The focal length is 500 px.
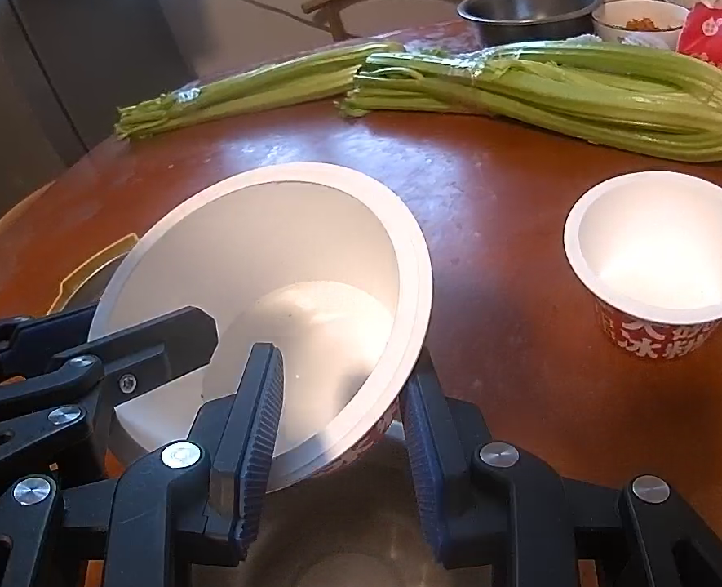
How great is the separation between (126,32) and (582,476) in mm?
1359

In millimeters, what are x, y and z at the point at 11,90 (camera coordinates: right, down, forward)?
(-705, -385, 770)

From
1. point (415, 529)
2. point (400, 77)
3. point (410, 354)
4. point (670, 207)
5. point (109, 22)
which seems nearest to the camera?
point (410, 354)

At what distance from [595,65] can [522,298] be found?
0.690 feet

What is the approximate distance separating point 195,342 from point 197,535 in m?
0.079

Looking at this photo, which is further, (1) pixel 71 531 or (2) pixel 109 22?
(2) pixel 109 22

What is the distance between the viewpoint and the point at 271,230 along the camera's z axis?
0.563ft

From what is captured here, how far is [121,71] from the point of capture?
1.072m

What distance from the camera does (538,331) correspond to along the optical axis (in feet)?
0.866

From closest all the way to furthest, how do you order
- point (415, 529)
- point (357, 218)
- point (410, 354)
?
point (410, 354) → point (357, 218) → point (415, 529)

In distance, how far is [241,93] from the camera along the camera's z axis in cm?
57.0

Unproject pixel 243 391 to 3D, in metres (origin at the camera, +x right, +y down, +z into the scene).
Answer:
(-0.024, 0.021, 0.101)

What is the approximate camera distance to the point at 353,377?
157 mm

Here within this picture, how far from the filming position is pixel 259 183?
0.162m

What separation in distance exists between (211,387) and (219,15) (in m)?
1.434

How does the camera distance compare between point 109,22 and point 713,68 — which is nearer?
point 713,68

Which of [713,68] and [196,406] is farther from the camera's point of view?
[713,68]

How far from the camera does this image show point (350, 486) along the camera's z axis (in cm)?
22.8

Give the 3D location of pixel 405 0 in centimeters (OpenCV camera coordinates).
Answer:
(12.8, -78.0, 118.5)

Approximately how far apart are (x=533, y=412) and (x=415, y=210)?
0.608 ft

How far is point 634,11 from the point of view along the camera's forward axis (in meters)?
0.427

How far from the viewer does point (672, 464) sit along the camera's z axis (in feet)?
0.621

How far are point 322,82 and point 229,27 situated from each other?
3.256 feet
